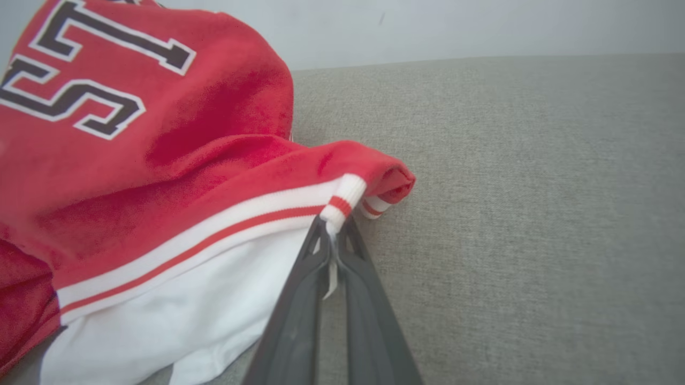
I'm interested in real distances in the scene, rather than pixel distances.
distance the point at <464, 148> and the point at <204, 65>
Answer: ~15.3 cm.
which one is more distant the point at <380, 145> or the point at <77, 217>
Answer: The point at <380, 145>.
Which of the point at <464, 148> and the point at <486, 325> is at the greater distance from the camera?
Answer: The point at <464, 148>.
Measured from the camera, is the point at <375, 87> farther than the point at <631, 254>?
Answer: Yes.
